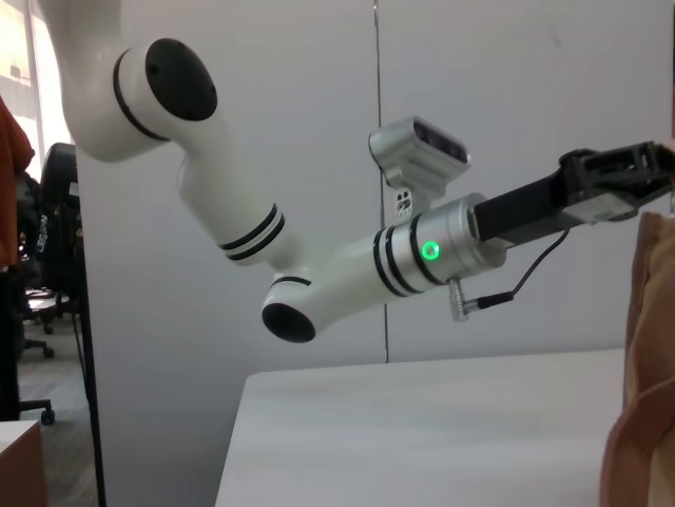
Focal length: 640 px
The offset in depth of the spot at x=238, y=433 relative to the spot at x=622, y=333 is -259 millimetres.
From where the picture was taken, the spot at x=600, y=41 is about 854 millimetres away.
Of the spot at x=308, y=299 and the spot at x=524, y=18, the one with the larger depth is the spot at x=524, y=18.
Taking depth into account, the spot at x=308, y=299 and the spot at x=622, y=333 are 546 millimetres apart.
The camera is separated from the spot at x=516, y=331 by 890 millimetres.
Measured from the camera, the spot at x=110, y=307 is 849 millimetres away.
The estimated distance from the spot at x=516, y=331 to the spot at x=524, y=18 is 417 millimetres.
